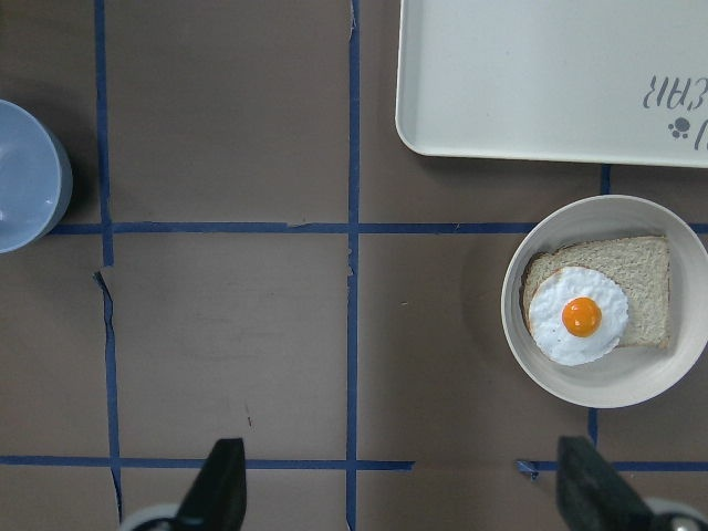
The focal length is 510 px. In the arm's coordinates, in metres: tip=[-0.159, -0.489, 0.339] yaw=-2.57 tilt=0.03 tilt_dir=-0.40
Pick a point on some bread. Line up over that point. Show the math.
Bread: at (635, 262)
Spot straight below the gripper: (375, 297)
Error right in the image ≈ 0.242 m
Error up in the image ≈ 0.033 m
Image right, in the arm's axes = (cos(yaw), sin(yaw)) = (cos(-2.57), sin(-2.57)) = (-0.841, -0.541)
Image up, in the arm's axes = (-sin(yaw), cos(yaw)) = (0.541, -0.841)
Move = error right * image right + error up * image up = 0.242 * (-0.841, -0.541) + 0.033 * (0.541, -0.841) = (-0.186, -0.159) m
New position = tip + move = (-0.159, -0.489) + (-0.186, -0.159) = (-0.345, -0.648) m
Distance to move = sqrt((-0.186)^2 + (-0.159)^2) = 0.245 m
Lined up before moving (within 0.02 m)? 0.245 >= 0.02, so no
